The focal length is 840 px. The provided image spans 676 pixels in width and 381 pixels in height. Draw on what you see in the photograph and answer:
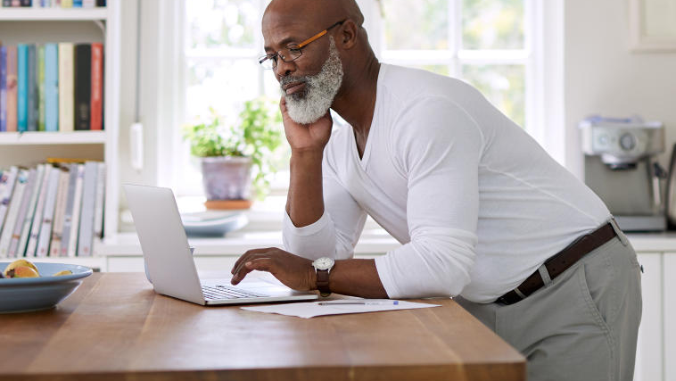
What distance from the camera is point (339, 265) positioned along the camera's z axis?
1.50 metres

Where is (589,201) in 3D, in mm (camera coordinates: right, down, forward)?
(504, 21, 1690)

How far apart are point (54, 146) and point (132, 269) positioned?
29.6 inches

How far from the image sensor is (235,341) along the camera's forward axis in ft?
3.56

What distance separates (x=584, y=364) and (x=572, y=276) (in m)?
0.17

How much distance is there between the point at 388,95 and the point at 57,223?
5.56ft

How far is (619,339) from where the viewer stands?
1.63 meters

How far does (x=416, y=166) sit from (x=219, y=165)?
5.94 feet

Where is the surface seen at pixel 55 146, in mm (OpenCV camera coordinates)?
(-1068, -165, 3185)

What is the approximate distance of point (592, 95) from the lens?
10.8ft

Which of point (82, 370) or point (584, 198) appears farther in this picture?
point (584, 198)

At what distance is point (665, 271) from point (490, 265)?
1.38 m

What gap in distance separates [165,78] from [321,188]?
182 cm

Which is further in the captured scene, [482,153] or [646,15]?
[646,15]

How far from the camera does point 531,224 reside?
5.32 feet

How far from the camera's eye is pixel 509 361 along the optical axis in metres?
0.95

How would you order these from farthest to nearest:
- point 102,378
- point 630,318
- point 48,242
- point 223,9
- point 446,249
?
point 223,9, point 48,242, point 630,318, point 446,249, point 102,378

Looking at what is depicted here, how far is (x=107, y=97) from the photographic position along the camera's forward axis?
2925 millimetres

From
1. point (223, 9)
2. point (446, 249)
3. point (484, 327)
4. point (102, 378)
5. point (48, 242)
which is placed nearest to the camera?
point (102, 378)

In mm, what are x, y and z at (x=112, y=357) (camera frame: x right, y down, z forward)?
(-266, 197, 997)

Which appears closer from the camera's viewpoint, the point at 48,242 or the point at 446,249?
the point at 446,249

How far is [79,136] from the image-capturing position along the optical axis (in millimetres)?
2928

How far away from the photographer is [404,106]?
155 cm
